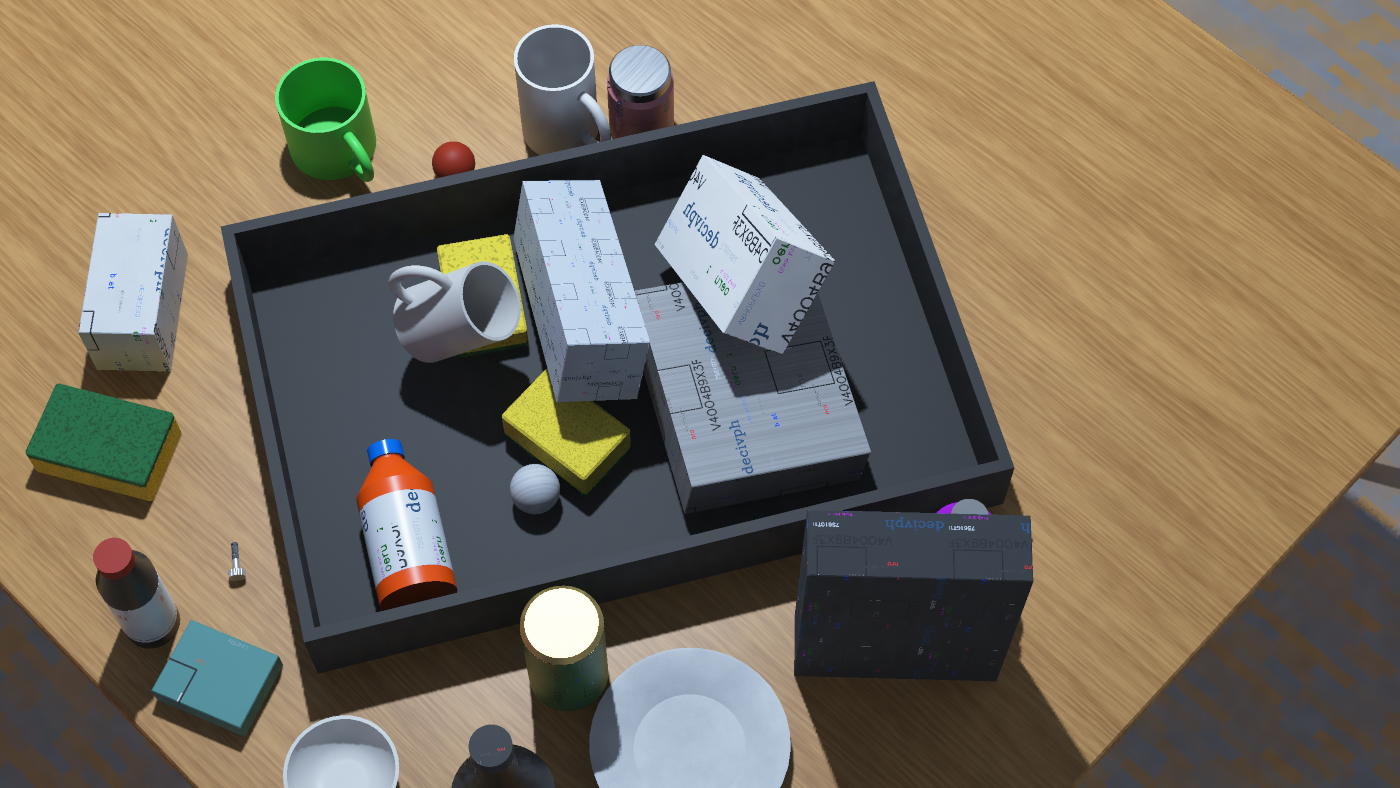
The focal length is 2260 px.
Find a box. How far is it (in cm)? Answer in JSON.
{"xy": [743, 255], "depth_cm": 187.9}
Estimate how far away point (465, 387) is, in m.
1.991
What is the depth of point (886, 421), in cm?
197.9
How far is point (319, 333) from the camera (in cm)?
201.5
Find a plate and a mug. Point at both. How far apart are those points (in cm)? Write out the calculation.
Plate: pixel (689, 725), depth ≈ 185.3 cm
Mug: pixel (561, 107), depth ≈ 202.4 cm
Difference across the image ≈ 54.2 cm
Depth difference = 202.4 - 185.3 = 17.1 cm
Straight-line distance = sqrt(difference across the image^2 + depth difference^2) = sqrt(54.2^2 + 17.1^2) = 56.8 cm
